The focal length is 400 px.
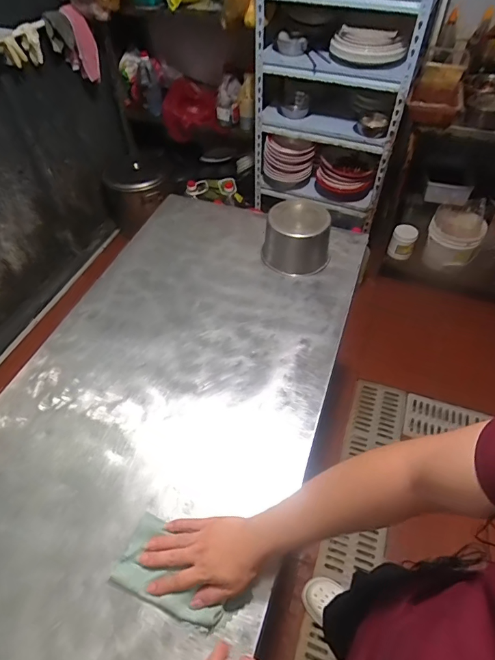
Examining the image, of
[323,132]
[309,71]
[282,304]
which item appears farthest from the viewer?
[323,132]

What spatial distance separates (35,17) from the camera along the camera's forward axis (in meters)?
1.660

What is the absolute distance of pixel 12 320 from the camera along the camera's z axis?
2042 millimetres

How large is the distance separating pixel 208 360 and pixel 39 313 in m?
1.719

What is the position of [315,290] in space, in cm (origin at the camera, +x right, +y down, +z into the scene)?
(16.5, -9.5, 96.7)

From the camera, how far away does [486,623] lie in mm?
277

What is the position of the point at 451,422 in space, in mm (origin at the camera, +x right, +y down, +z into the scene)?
(869, 395, 1698)

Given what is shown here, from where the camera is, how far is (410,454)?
42.7 cm

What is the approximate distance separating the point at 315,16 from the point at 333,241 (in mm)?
949

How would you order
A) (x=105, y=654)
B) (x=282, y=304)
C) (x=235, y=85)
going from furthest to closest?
(x=235, y=85)
(x=282, y=304)
(x=105, y=654)

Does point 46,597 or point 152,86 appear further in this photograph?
point 152,86

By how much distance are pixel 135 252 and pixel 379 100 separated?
3.847 feet

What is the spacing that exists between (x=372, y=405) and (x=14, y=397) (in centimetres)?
140.6

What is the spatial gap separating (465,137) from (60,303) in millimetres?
2126

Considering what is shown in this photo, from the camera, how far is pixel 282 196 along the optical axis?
2.058 meters

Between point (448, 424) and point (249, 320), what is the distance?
1.236 metres

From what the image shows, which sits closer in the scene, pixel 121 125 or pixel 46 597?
pixel 46 597

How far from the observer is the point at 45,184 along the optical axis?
1.962 m

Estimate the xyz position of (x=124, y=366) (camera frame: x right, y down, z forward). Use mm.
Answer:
(-262, 78, 847)

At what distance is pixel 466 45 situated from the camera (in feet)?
5.126

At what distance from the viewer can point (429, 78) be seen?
1.576 metres

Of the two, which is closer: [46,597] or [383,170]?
[46,597]

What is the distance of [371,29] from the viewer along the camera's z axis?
4.764 feet
